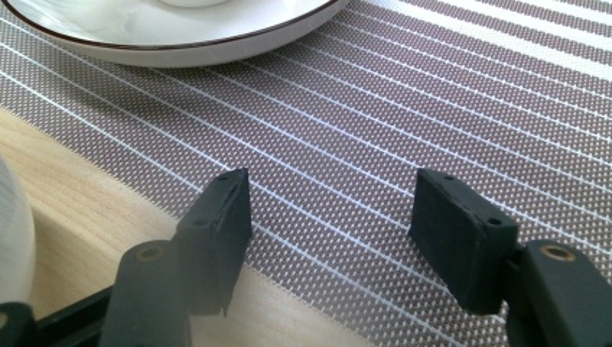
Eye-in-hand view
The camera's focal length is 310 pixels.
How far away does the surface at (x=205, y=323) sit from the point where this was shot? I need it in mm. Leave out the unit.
94
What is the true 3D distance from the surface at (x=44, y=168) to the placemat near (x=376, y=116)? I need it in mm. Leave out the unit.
135
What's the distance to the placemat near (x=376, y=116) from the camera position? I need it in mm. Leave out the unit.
134
